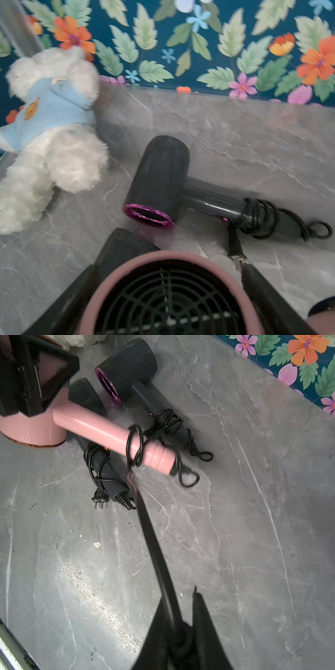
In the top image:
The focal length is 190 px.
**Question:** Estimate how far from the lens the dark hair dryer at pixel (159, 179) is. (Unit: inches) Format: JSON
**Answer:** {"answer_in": 9.5}

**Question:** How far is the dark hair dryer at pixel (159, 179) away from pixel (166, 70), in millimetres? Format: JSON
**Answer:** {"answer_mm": 275}

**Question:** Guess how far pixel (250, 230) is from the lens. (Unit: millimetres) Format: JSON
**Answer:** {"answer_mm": 245}

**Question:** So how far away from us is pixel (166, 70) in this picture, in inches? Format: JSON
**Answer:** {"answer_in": 16.3}

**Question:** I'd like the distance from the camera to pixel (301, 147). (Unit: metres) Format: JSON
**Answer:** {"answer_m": 0.340}

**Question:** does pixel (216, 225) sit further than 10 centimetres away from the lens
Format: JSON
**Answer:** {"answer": true}

